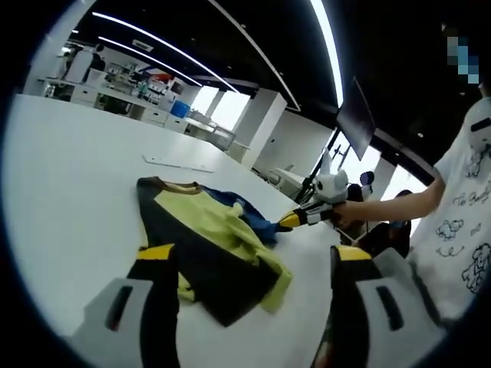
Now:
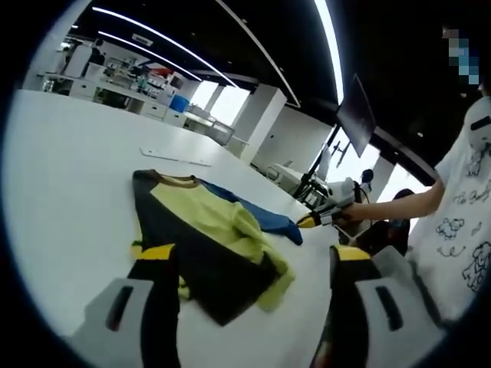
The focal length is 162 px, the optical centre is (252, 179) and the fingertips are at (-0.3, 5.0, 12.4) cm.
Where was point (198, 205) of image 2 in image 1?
[201, 211]
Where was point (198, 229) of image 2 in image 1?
[201, 235]
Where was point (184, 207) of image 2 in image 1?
[188, 213]
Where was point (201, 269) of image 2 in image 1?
[200, 270]
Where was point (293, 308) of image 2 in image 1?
[295, 309]
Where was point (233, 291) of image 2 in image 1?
[236, 293]
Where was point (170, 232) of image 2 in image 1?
[174, 237]
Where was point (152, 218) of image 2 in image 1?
[157, 224]
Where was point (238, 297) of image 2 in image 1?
[241, 298]
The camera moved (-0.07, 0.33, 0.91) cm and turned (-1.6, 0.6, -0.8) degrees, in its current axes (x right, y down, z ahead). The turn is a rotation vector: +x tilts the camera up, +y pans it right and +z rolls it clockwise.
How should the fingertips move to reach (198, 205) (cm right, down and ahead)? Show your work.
In image 1: (201, 211)
Lens distortion: small
Without the rotation = (201, 211) rotated by (1.6, -0.6, 0.8) degrees = (199, 206)
Shift in x = 199 − 198 = 1 px, too small to triangulate
Depth ≈ 32.4 cm
Right of the camera ≈ -11.4 cm
Down from the camera ≈ 5.4 cm
Offset = (right, down, depth) − fingertips = (-11.4, 5.4, 32.4) − (-0.3, 5.0, 12.4) = (-11.1, 0.4, 20.0) cm
Between the fingers? no
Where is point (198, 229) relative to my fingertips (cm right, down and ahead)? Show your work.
In image 1: (201, 235)
Lens distortion: small
Without the rotation = (201, 235) rotated by (1.6, -0.6, 0.8) degrees = (199, 229)
Shift in x = 199 − 198 = 1 px, too small to triangulate
Depth ≈ 25.6 cm
Right of the camera ≈ -9.2 cm
Down from the camera ≈ 8.6 cm
Offset = (right, down, depth) − fingertips = (-9.2, 8.6, 25.6) − (-0.3, 5.0, 12.4) = (-8.9, 3.6, 13.2) cm
Between the fingers? no
